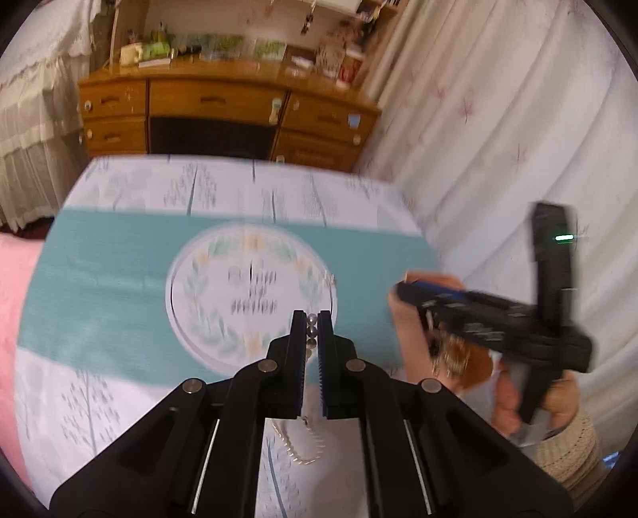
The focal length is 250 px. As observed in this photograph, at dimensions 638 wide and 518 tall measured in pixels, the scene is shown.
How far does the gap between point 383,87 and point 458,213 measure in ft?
2.15

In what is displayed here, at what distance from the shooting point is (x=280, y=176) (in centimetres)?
43.4

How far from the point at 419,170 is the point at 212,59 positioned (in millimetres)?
913

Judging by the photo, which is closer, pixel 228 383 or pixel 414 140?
pixel 228 383

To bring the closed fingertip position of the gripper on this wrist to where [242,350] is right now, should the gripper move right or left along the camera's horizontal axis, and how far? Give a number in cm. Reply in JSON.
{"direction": "left", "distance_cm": 7.3}

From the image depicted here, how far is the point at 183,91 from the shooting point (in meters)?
0.61

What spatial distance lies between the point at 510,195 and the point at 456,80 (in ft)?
1.15

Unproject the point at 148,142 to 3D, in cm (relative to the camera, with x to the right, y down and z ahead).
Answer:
(-63.9, -41.9, 72.7)

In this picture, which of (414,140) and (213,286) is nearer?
(213,286)

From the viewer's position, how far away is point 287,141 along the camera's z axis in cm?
85.4

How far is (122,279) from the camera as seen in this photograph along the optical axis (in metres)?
0.23

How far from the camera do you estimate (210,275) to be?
27.4 centimetres

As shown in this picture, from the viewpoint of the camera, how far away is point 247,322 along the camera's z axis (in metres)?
0.26

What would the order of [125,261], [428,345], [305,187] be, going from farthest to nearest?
1. [305,187]
2. [428,345]
3. [125,261]

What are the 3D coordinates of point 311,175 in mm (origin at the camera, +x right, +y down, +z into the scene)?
(-3, -146, 466)

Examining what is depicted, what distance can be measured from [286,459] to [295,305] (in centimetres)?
18.0

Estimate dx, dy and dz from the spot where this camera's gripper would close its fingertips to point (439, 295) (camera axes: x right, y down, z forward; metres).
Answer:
(0.101, 0.001, 0.043)

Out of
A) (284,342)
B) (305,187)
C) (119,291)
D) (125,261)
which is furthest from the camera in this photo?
(305,187)

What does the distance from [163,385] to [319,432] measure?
0.536ft

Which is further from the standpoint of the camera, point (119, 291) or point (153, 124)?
point (153, 124)

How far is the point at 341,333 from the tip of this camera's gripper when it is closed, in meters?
0.17

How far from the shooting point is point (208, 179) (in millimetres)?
374

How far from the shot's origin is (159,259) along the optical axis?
26.1 cm

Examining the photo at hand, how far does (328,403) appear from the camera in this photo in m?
0.07

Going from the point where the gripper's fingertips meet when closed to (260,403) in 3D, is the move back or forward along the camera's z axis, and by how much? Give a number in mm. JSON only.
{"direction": "back", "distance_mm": 66}

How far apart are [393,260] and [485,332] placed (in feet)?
0.91

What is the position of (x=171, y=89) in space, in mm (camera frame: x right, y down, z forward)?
(-482, -550, 594)
